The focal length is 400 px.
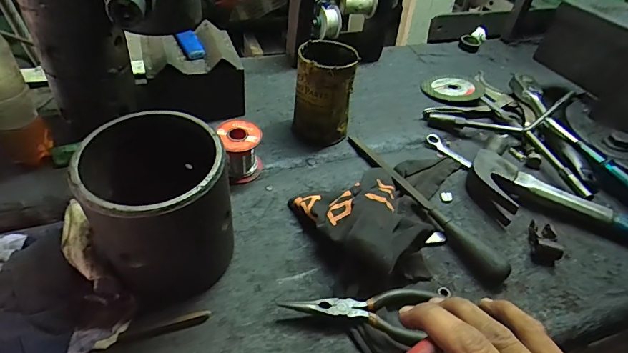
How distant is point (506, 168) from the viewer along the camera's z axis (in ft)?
1.603

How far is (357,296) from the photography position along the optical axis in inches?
14.29

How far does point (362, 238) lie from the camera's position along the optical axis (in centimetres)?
35.3

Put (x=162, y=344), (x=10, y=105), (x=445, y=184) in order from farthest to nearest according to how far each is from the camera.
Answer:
(x=445, y=184) > (x=10, y=105) > (x=162, y=344)

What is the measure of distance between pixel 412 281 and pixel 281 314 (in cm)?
13.2

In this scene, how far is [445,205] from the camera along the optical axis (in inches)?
18.70

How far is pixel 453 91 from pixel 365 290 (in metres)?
0.434

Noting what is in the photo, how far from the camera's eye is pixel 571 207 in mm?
454

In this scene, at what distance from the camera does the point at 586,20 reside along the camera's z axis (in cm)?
54.5

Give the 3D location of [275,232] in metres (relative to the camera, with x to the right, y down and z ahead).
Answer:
(-0.042, 0.060, 0.424)

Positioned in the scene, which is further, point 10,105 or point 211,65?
point 211,65

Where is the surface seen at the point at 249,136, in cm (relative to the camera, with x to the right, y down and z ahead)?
(-7.2, -4.5, 44.8)

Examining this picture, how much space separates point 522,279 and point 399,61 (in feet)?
1.569

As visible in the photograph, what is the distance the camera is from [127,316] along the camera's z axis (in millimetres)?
339

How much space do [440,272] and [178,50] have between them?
0.430 metres

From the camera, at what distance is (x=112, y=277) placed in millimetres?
344

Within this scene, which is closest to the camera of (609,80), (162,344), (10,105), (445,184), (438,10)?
(162,344)

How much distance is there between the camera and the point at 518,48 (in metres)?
0.897

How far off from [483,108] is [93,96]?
541 millimetres

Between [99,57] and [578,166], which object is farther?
[578,166]

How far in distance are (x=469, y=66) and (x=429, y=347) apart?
0.679 metres

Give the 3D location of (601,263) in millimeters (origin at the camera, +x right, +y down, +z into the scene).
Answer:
(299, 91, 415)

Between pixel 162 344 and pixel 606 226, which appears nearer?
pixel 162 344
